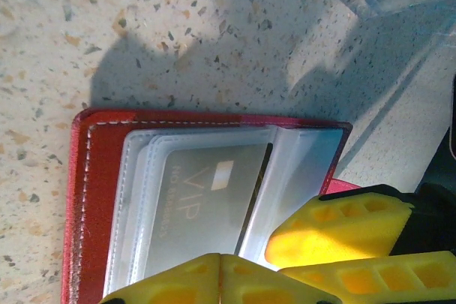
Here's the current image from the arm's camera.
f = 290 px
If something struck the card holder located at (97, 208) on its left as seen in the photo, would the card holder located at (97, 208) move toward the middle or the edge of the frame?
Answer:
the middle
To tow the card holder located at (97, 208) closer to the centre of the photo, which side of it should the rope be tied to, left or right?
Answer:
right
